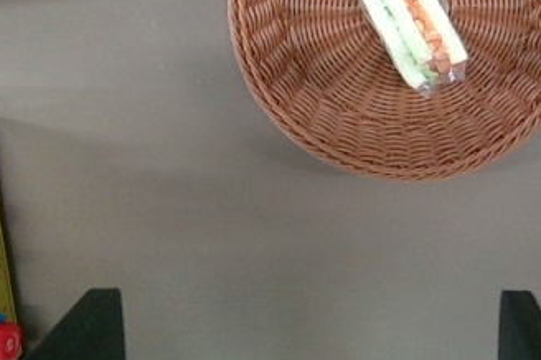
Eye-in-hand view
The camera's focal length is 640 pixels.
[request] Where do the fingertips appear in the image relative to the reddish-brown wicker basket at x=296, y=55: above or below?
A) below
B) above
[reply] A)
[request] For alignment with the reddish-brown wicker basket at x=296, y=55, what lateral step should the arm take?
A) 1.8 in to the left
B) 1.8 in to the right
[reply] A)
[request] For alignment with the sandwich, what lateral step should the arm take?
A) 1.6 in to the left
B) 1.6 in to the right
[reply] B)
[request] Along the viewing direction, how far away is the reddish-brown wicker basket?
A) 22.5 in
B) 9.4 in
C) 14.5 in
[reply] A)
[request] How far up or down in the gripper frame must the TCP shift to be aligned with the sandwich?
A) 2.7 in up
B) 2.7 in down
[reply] A)
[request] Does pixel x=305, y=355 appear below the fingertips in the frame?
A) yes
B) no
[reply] A)
